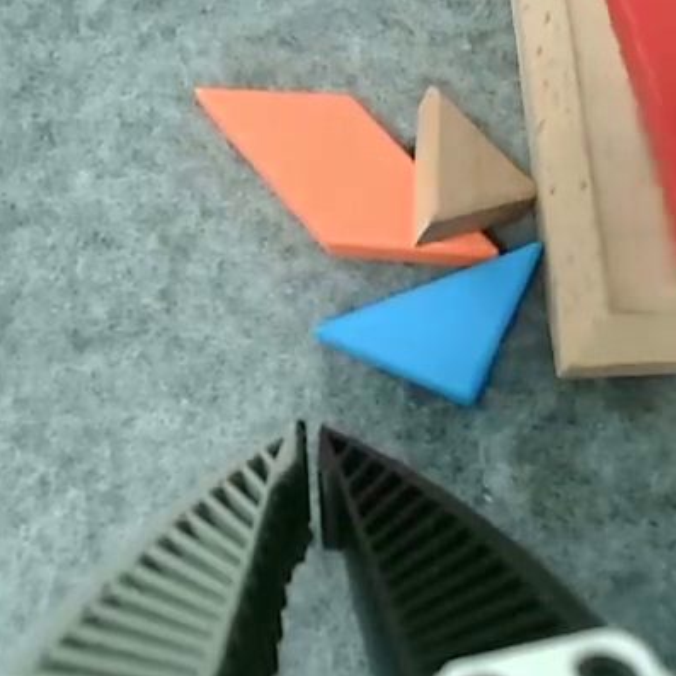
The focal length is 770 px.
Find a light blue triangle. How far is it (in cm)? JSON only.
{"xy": [441, 326], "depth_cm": 14.9}
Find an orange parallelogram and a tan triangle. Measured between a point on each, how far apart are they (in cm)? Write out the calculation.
Orange parallelogram: pixel (314, 162), depth: about 15.9 cm
Tan triangle: pixel (458, 177), depth: about 15.0 cm
Offset in the image plane: about 3.0 cm
Depth offset = 15.9 - 15.0 = 0.9 cm
Distance = sqrt(offset in the image plane^2 + depth offset^2) = sqrt(3.0^2 + 0.9^2) = 3.1 cm
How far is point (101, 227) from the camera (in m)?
0.170
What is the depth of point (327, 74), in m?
0.174
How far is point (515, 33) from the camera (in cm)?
17.3
